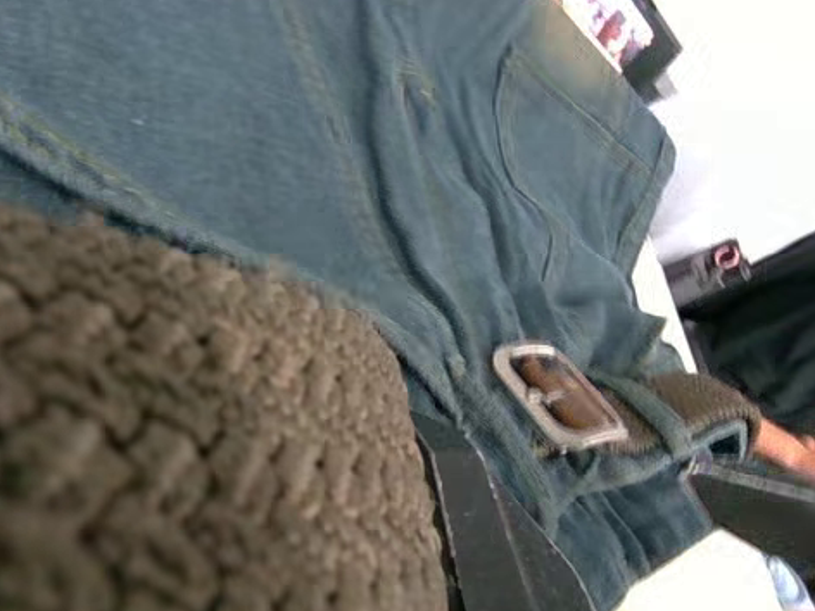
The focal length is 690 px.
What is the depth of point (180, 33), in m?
0.171
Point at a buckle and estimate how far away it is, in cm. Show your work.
Position in the image: (568, 408)
Edges: (516, 343), (598, 445)
Apparent size = sqrt((598 - 516)^2 + (445 - 343)^2) = 131 px
Physical size ≈ 4.2 cm
Depth = focal length * physical size / apparent size = 690 * 4.2 / 131 = 22.1 cm
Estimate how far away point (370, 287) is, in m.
0.193
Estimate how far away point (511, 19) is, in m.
0.337
